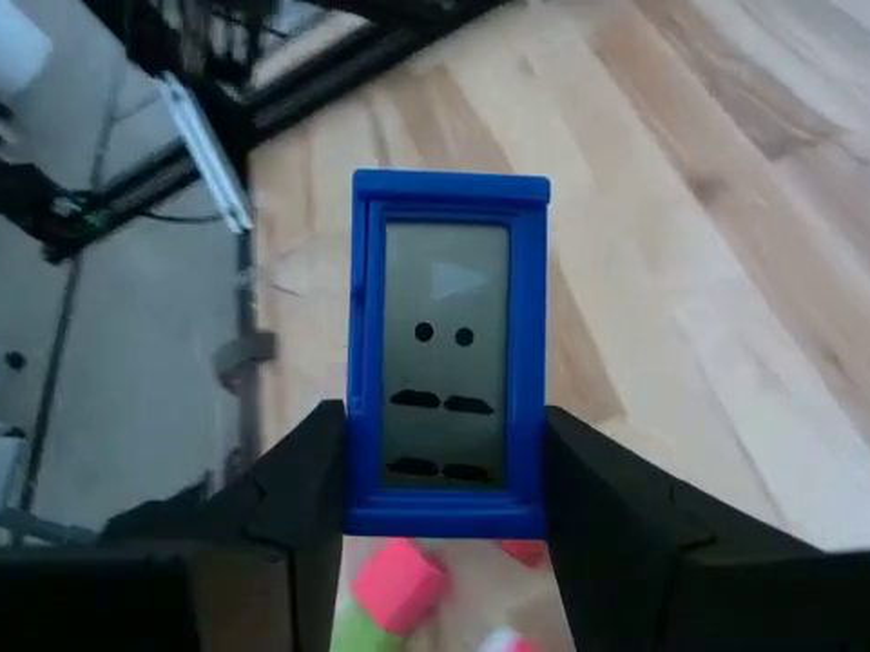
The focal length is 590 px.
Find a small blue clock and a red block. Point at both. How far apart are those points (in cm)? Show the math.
Small blue clock: pixel (448, 270), depth ~ 10.3 cm
Red block: pixel (399, 587), depth ~ 28.3 cm
Offset in the image plane ~ 13.4 cm
Depth offset = 28.3 - 10.3 = 18.0 cm
Straight-line distance = sqrt(offset in the image plane**2 + depth offset**2) = sqrt(13.4**2 + 18.0**2) = 22.4 cm
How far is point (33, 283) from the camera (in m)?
2.620
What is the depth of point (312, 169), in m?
0.547
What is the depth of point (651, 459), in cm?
29.3
